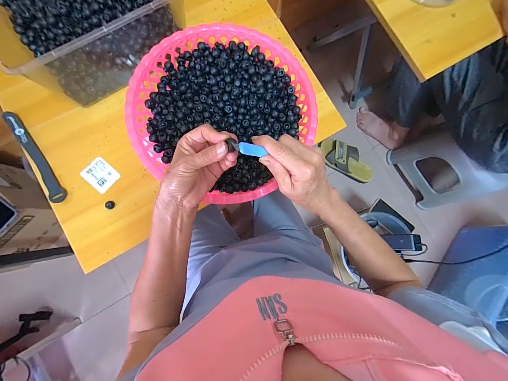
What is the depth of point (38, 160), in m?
0.411
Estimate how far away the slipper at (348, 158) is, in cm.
96.8
